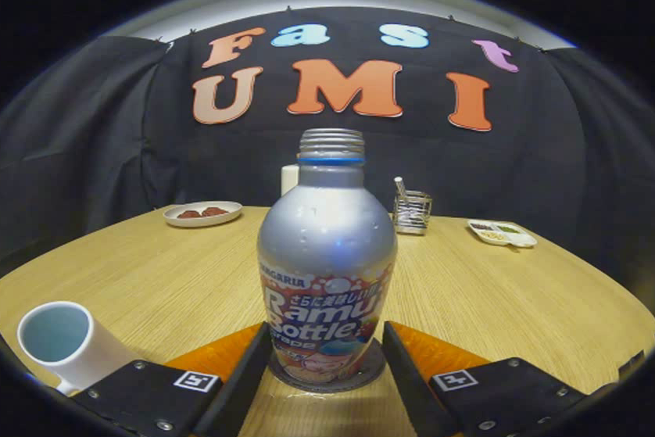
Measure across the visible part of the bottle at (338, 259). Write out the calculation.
Real size ≈ 5.9 cm
Edges: (258, 239), (391, 273)
Size in pixels = √((391 − 258)² + (273 − 239)²) = 137 px
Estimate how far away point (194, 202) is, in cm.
84.0
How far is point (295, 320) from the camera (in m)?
0.109
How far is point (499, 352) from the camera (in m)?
0.168
